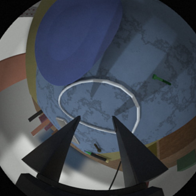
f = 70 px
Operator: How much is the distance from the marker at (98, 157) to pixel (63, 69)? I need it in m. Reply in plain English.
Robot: The Euclidean distance from the marker at (98, 157) to pixel (63, 69) measures 0.36 meters.
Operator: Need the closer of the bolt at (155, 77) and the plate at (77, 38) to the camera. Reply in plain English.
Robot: The bolt at (155, 77) and the plate at (77, 38) differ in depth, and the closer of them is the bolt.
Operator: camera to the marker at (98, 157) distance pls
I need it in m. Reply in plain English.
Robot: Looking through the camera, the marker at (98, 157) is about 0.26 meters away.
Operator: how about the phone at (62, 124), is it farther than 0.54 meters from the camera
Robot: no
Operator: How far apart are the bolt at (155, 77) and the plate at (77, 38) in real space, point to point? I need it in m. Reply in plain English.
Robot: Taking depth into account, the bolt at (155, 77) and the plate at (77, 38) are 0.14 meters apart.
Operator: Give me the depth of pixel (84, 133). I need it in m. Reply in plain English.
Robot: The camera is separated from pixel (84, 133) by 0.22 meters.
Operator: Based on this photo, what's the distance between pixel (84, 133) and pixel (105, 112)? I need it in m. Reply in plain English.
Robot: Pixel (84, 133) and pixel (105, 112) are 0.13 meters apart.
